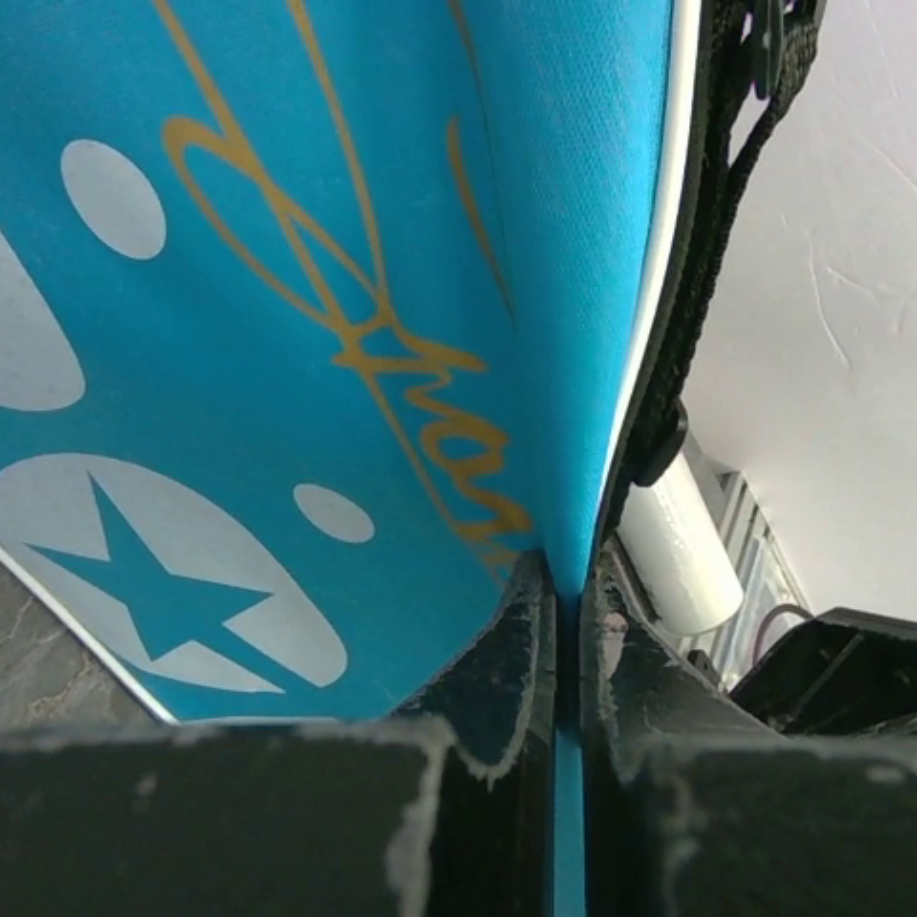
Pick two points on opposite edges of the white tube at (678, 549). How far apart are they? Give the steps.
Actual span ~ 6.2 cm
Edges: (637, 567), (718, 532)
Span in pixels = sqrt((718 - 637)**2 + (567 - 532)**2) = 88 px
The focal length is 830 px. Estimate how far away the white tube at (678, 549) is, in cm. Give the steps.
Distance = focal length * actual span / span in pixels = 830 * 6.2 / 88 = 58.5 cm
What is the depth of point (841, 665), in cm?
21.9
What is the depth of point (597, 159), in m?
0.10
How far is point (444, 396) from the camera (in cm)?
13.6
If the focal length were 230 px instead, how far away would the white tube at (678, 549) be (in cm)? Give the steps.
Distance = focal length * actual span / span in pixels = 230 * 6.2 / 88 = 16.2 cm
